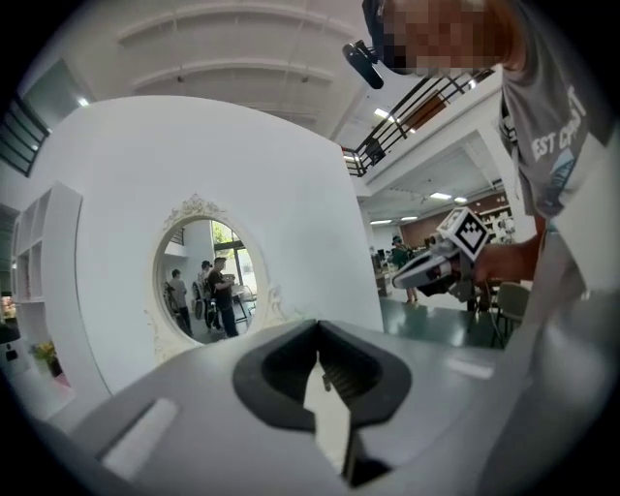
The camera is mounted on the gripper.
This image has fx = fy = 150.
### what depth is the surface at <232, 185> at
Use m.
0.650 m, roughly.

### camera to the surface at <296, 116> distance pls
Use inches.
154.6 in from the camera.

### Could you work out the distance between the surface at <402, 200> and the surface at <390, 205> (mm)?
That's roughly 476 mm.

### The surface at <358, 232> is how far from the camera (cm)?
About 90.9 cm.

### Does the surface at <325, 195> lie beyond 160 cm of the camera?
Nope.

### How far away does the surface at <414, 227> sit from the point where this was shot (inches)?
Its depth is about 214.6 in.

